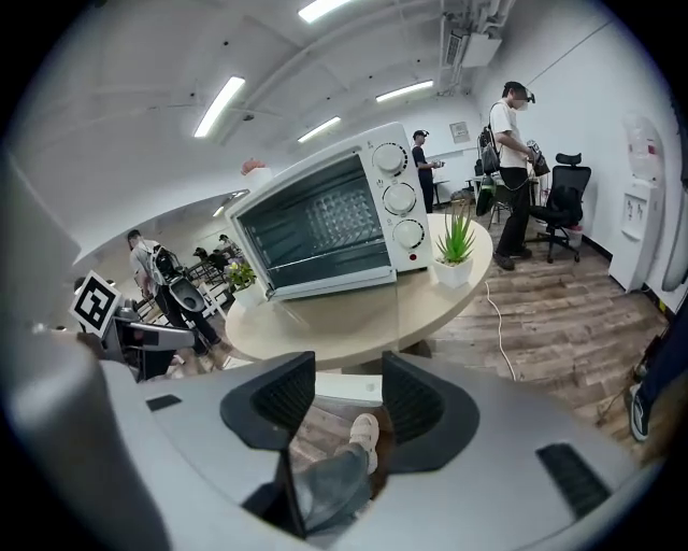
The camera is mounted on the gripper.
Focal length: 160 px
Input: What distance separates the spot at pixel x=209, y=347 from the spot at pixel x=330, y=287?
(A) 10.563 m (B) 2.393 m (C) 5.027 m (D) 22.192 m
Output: (B)
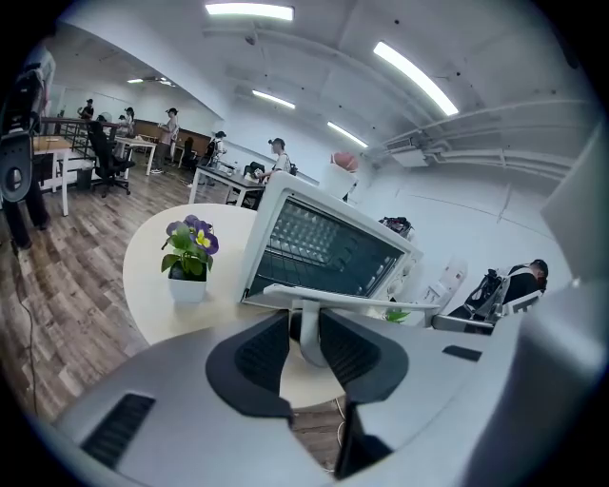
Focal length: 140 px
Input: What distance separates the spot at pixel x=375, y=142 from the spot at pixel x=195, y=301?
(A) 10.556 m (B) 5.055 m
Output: (B)
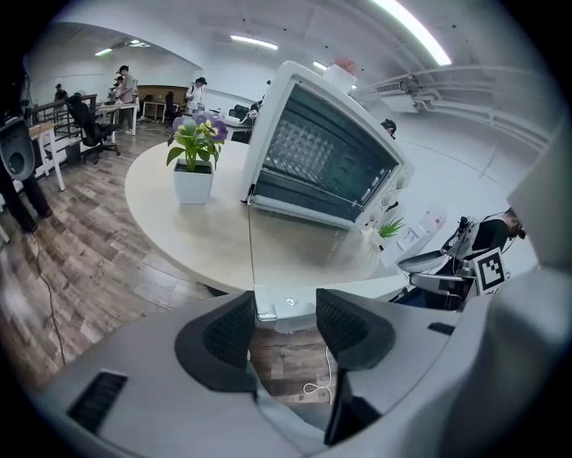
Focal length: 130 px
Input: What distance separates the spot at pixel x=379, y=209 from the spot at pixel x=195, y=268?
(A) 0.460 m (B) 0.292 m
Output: (A)
